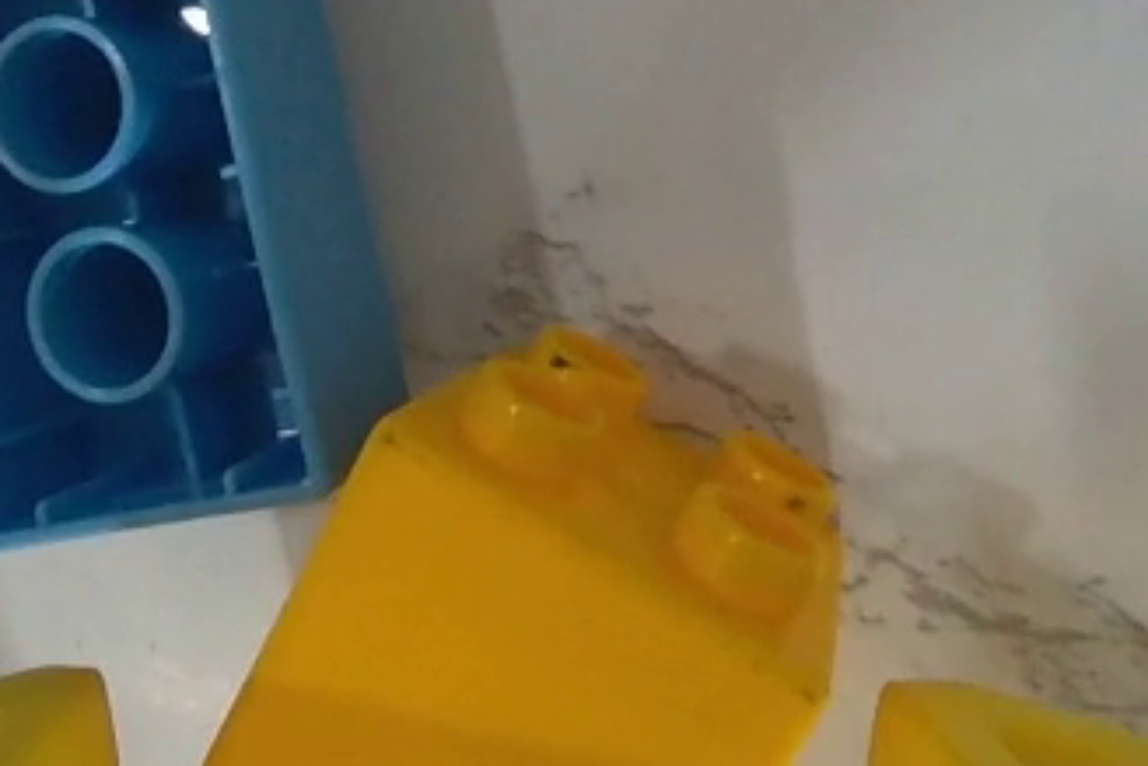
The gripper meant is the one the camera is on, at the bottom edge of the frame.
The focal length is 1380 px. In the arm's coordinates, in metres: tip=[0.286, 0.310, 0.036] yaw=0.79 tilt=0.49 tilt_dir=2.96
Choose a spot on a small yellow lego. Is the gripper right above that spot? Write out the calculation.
Small yellow lego: at (505, 750)
Going straight down, the gripper lands at: (494, 749)
Error right in the image ≈ 0.003 m
Error up in the image ≈ 0.004 m
Image right, in the arm's axes = (cos(yaw), sin(yaw)) = (cos(0.79), sin(0.79)) = (0.704, 0.710)
Image up, in the arm's axes = (-sin(yaw), cos(yaw)) = (-0.710, 0.704)
Move = error right × image right + error up × image up = 0.003 × (0.704, 0.710) + 0.004 × (-0.710, 0.704) = (-0.001, 0.005) m
Target = tip + move = (0.286, 0.310) + (-0.001, 0.005) = (0.285, 0.315) m
Distance to move = √((-0.001)² + 0.005²) = 0.005 m
Lined up (within 0.02 m)? 0.005 < 0.02, so yes
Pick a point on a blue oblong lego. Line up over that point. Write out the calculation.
Blue oblong lego: at (85, 85)
Going straight down, the gripper lands at: (494, 749)
Error right in the image ≈ -0.034 m
Error up in the image ≈ 0.046 m
Image right, in the arm's axes = (cos(yaw), sin(yaw)) = (cos(0.79), sin(0.79)) = (0.704, 0.710)
Image up, in the arm's axes = (-sin(yaw), cos(yaw)) = (-0.710, 0.704)
Move = error right × image right + error up × image up = -0.034 × (0.704, 0.710) + 0.046 × (-0.710, 0.704) = (-0.057, 0.008) m
Target = tip + move = (0.286, 0.310) + (-0.057, 0.008) = (0.229, 0.318) m
Distance to move = √((-0.057)² + 0.008²) = 0.058 m
Lined up already (within 0.02 m)? 0.058 ≥ 0.02, so no
